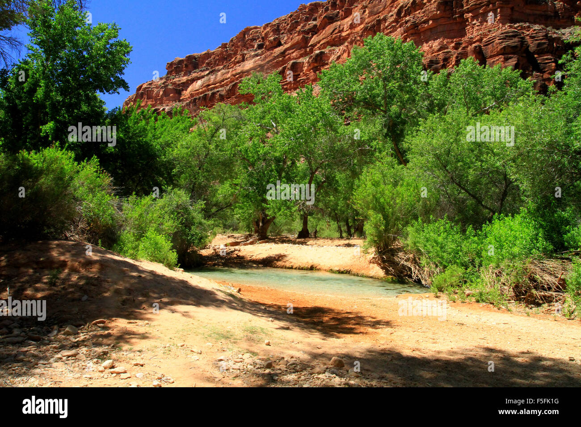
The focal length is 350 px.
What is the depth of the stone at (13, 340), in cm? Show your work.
Endpoints: (1, 341), (25, 339)
Real size ≈ 32.0 cm
Size in the image = √((25 − 1)² + (341 − 339)²) = 24 px
Depth = focal length × real size ÷ size in the image = 350 × 32.0 ÷ 24 = 466.7 cm
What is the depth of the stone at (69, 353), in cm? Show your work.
Endpoints: (59, 352), (79, 352)
Real size ≈ 24.4 cm
Size in the image = 79 − 59 = 20 px
Depth = focal length × real size ÷ size in the image = 350 × 24.4 ÷ 20 = 427.0 cm
